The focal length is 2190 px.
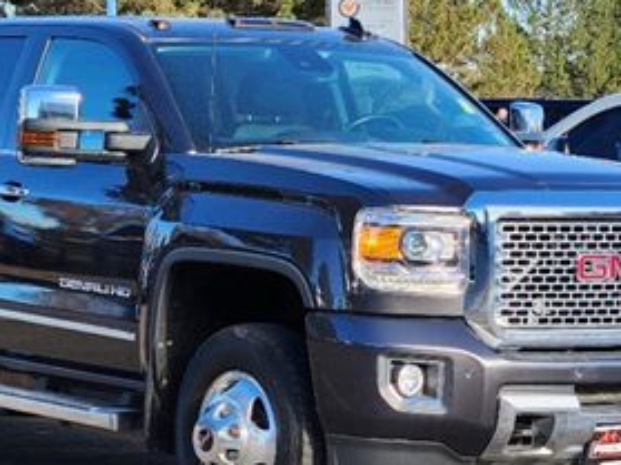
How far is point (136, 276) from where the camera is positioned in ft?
27.0

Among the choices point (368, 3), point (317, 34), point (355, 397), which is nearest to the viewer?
point (355, 397)

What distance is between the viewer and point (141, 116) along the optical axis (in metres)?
8.45

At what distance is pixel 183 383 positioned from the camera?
8.01 m

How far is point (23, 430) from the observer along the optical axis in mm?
11094

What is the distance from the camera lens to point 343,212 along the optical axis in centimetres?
745

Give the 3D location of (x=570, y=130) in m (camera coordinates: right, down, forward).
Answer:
(1.77, -0.70, 14.95)

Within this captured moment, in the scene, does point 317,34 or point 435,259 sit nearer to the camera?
point 435,259

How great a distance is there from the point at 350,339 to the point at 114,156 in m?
1.48

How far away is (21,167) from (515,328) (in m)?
2.38

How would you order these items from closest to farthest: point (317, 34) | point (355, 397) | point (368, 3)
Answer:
point (355, 397)
point (317, 34)
point (368, 3)

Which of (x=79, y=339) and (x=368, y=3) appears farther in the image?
(x=368, y=3)

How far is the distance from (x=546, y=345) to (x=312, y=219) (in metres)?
0.91

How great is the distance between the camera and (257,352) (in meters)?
7.70

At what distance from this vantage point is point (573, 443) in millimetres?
7580

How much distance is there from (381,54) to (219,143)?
1394mm

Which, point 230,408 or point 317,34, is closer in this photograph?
point 230,408

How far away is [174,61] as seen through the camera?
8655 millimetres

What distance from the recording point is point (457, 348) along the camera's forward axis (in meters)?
7.36

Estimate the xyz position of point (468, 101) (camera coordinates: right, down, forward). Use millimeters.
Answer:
(680, -566, 9471)

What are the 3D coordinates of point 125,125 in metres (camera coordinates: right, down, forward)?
(-0.71, -0.41, 8.41)

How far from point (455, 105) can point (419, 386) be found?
2210 mm

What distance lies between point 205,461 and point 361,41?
2.34 metres
